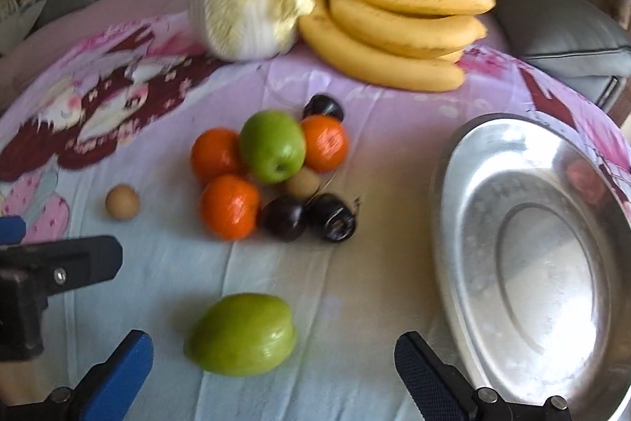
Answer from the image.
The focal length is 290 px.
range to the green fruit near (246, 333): 0.12 m
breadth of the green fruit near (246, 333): 0.05 m
